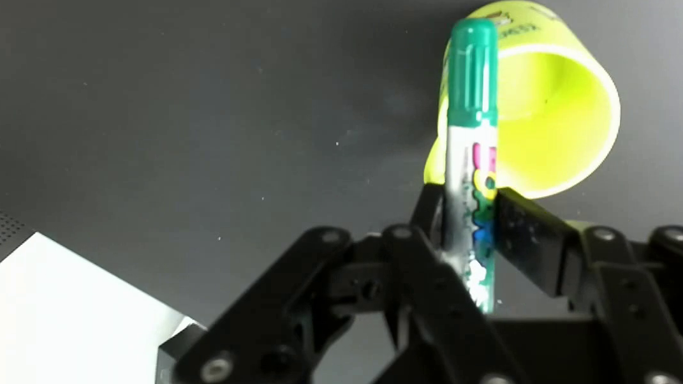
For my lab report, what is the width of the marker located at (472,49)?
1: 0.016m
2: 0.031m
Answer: 1: 0.016m
